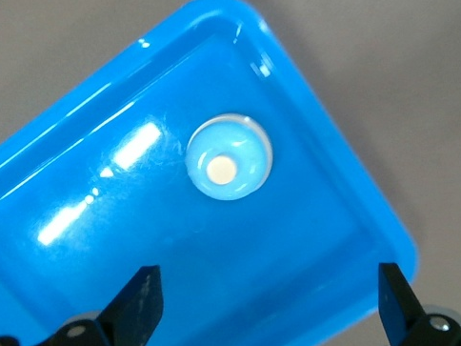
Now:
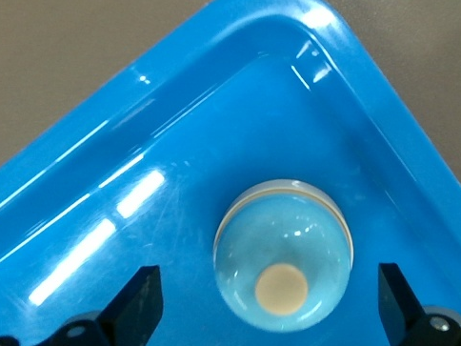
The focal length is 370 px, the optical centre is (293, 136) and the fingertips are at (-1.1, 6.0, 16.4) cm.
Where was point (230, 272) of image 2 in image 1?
[193, 159]
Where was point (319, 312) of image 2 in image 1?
[246, 187]
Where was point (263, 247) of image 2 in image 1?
[214, 147]
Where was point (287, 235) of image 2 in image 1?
[228, 142]
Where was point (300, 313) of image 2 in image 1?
[234, 185]
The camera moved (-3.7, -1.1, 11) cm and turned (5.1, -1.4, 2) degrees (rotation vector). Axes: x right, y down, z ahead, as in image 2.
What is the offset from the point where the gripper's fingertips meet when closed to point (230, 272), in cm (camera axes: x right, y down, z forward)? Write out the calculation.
Match in image 1: (193, 159)
Lens distortion: small
Without the rotation = (193, 159) rotated by (-5.1, 1.4, -2) degrees = (203, 195)
Parallax in y = 195 - 272 = -77 px
Pixels from centre = 195 - 136 = 59 px
Depth = (focal length · move down - pixels from centre · move ahead) / parallax = (370 · (-1.1) - 59 · 11) / (-77) = (-407 - 649) / (-77) = -1056 / (-77) = 13.7 cm
Right of the camera = (x - centre x) · depth / focal length = (230 - 293) · 13.7 / 370 = -2.3 cm
Down from the camera = (y - centre y) · depth / focal length = (272 - 136) · 13.7 / 370 = 5.0 cm
Offset = (right, down, depth) - fingertips = (-2.3, 5.0, 13.7) - (-1.1, 6.0, 16.4) = (-1.2, -1.0, -2.7) cm
Between the fingers? maybe
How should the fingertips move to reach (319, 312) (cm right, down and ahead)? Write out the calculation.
Match in image 1: (246, 187)
Lens distortion: small
Without the rotation = (246, 187) rotated by (-5.1, 1.4, -2) degrees = (257, 222)
Parallax in y = 222 - 312 = -90 px
Pixels from centre = 222 - 136 = 86 px
Depth = (focal length · move down - pixels from centre · move ahead) / parallax = (370 · (-1.1) - 86 · 11) / (-90) = (-407 - 946) / (-90) = -1353 / (-90) = 15.0 cm
Right of the camera = (x - centre x) · depth / focal length = (319 - 293) · 15.0 / 370 = 1.1 cm
Down from the camera = (y - centre y) · depth / focal length = (312 - 136) · 15.0 / 370 = 7.1 cm
Offset = (right, down, depth) - fingertips = (1.1, 7.1, 15.0) - (-1.1, 6.0, 16.4) = (2.2, 1.1, -1.4) cm
Between the fingers? maybe
